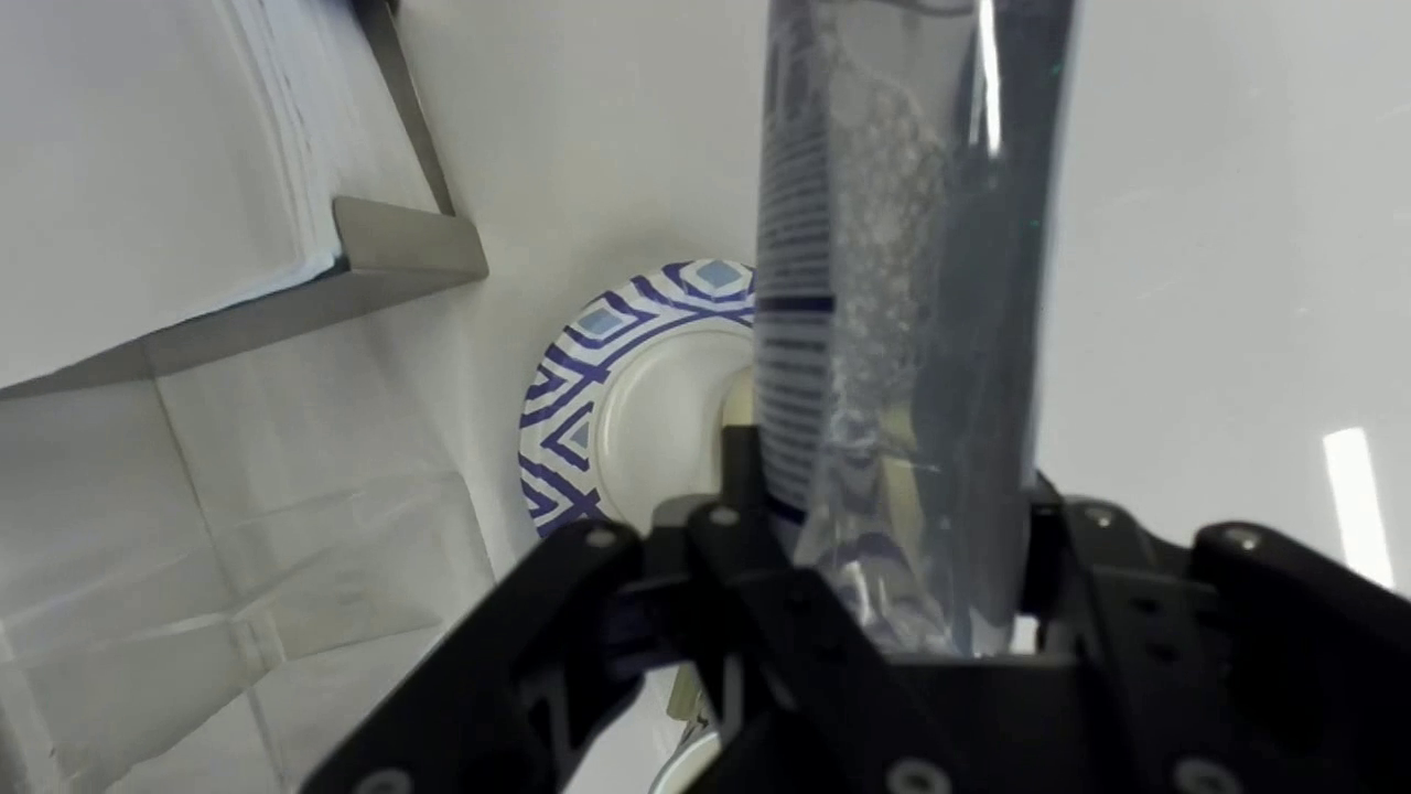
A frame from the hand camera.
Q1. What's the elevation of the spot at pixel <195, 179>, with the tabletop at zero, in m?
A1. approximately 0.129 metres

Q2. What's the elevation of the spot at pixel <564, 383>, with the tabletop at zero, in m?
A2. approximately 0.032 metres

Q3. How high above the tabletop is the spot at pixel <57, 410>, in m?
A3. approximately 0.046 metres

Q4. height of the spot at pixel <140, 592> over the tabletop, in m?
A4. approximately 0.042 metres

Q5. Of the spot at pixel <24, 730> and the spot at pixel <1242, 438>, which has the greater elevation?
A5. the spot at pixel <24, 730>

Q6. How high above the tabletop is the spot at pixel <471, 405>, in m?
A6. approximately 0.000 metres

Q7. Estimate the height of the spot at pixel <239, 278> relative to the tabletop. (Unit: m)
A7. approximately 0.131 metres

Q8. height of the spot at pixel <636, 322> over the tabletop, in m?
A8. approximately 0.026 metres

